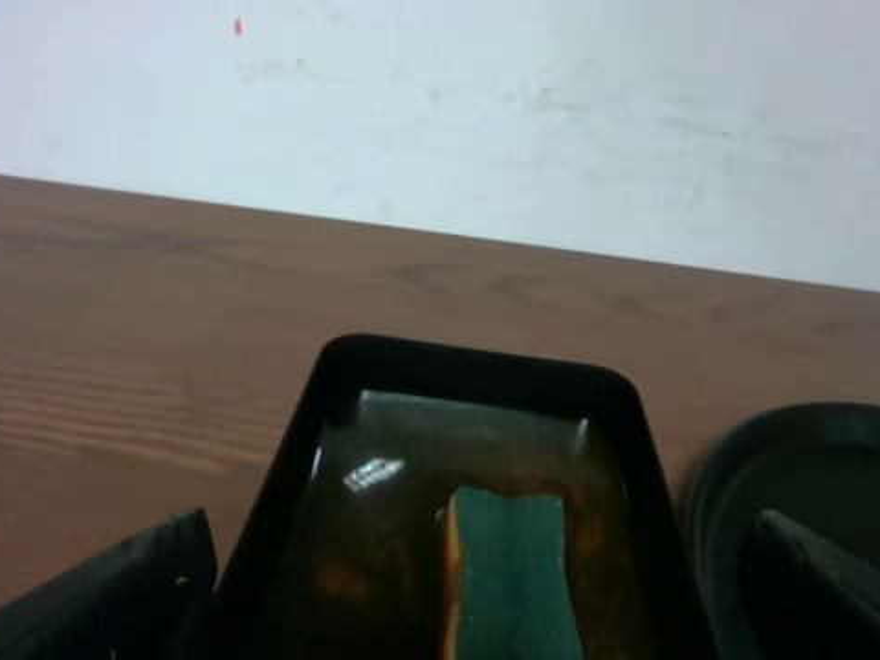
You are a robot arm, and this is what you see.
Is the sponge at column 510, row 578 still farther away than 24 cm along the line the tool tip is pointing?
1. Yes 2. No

2.

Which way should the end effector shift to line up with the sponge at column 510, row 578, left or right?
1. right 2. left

1.

